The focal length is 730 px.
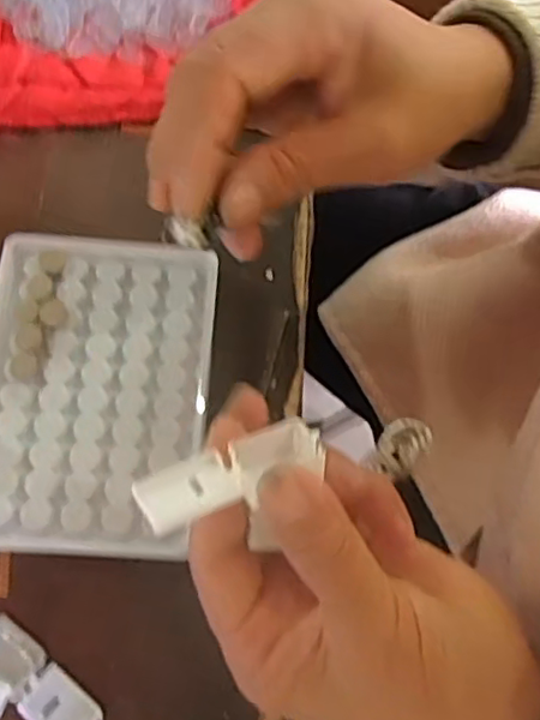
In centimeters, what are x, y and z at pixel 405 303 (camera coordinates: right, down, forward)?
(7.8, -3.4, 41.9)

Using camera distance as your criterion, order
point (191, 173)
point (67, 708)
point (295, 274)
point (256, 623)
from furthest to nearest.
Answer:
point (295, 274), point (67, 708), point (256, 623), point (191, 173)

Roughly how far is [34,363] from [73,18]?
0.619ft

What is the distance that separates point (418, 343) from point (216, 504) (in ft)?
0.77

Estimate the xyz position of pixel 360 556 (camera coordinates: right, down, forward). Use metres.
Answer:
(0.026, 0.055, 0.212)

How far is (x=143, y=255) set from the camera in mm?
325

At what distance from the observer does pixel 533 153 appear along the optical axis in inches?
11.50

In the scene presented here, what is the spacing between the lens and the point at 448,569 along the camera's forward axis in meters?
0.25

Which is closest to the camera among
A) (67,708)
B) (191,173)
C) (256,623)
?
(191,173)

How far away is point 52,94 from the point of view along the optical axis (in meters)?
0.36

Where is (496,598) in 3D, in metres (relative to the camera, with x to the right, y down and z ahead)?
(0.075, 0.078, 0.250)

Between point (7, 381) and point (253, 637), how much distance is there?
5.86 inches

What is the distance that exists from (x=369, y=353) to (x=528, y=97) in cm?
18.1

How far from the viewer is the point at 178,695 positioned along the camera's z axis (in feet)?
1.01

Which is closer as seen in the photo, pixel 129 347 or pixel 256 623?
pixel 256 623

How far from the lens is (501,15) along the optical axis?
0.26 metres

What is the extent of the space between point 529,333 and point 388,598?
235 mm

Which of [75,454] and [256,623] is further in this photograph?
[75,454]

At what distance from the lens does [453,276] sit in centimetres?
41.8

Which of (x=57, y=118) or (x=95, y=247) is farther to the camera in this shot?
(x=57, y=118)

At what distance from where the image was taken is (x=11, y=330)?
12.28 inches

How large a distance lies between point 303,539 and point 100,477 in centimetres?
12.1

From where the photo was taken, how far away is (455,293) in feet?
1.35
